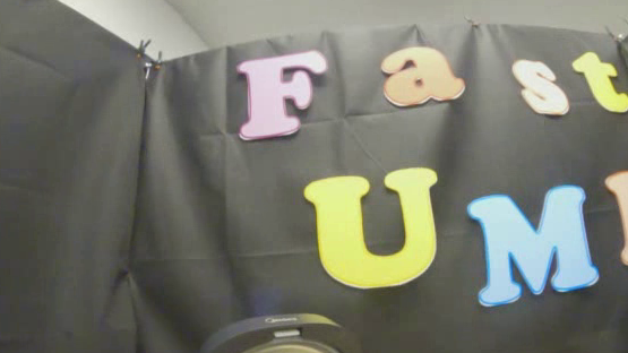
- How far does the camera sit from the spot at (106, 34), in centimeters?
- That's 101.5 cm.
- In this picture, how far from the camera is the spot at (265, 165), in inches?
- About 38.3 in.
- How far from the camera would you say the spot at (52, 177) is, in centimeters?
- Close to 71.4 cm.
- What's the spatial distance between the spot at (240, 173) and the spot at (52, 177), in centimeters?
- 50.4 cm
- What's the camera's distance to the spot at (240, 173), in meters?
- 0.977 m or so.
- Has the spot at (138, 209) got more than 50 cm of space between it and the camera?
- Yes
